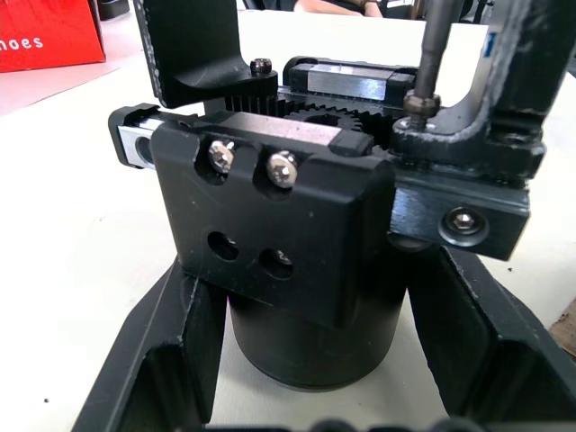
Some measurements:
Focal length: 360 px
<question>Let me know the depth of the spot at (429,92). Use cm.</question>
<answer>5.6 cm</answer>
<question>Compare the spot at (174,359) with the spot at (81,274): which one is closer to the camera?</question>
<answer>The spot at (174,359)</answer>
<question>How far into the scene is the spot at (434,279), counting from the camera in cm?</question>
<answer>7.2 cm</answer>
<question>How far away does the spot at (453,292) sit from the point where this was shot in cm?</question>
<answer>6.5 cm</answer>
<question>So how far away from us is the spot at (254,318) in this picture in cm?</question>
<answer>7.6 cm</answer>
<question>Estimate the distance from the camera to the spot at (324,350). Use cm.</question>
<answer>7.4 cm</answer>
<question>Not the pixel distance, the real one: how far is the spot at (81,274) from the spot at (324,350) in cm?</question>
<answer>9.0 cm</answer>
<question>What's the distance between the spot at (254,318) and the spot at (429,92) in cm?</question>
<answer>5.5 cm</answer>
